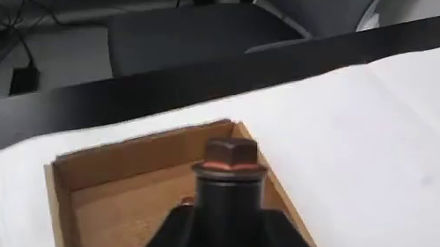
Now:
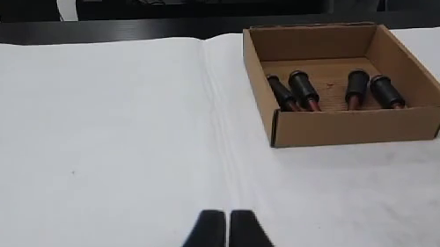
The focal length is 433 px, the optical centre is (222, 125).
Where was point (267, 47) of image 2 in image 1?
[87, 173]
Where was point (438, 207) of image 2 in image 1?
out of view
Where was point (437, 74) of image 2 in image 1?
[308, 172]
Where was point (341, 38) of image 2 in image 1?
[189, 143]
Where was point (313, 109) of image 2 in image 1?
out of view
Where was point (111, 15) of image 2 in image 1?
out of view
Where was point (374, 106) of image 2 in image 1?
out of view
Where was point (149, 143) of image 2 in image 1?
out of view
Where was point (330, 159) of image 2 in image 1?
out of view
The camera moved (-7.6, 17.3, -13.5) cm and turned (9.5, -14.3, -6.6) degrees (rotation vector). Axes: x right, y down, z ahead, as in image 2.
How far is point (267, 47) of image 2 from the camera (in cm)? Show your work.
In image 1: (87, 173)
Lens distortion: small
With the camera's turn undone = (87, 173) rotated by (-9.5, 14.3, 6.6) degrees = (188, 234)
Shift in y = 234 − 47 = 187 px
Pixels from centre = 234 − 125 = 109 px
Depth = (focal length × move down − pixels from centre × move ahead) ÷ shift = (433 × 17.3 − 109 × (-13.5)) ÷ 187 = (7490.9 − (-1471.5)) ÷ 187 = 8962.4 ÷ 187 = 47.9 cm
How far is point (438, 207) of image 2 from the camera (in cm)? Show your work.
In image 1: out of view, so can't triangulate
Estimated depth ≈ 32.1 cm
